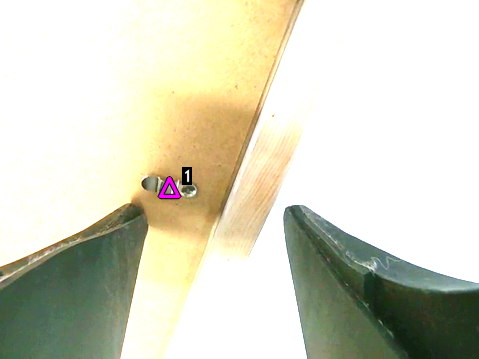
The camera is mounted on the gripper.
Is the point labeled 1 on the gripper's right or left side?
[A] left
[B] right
[A]

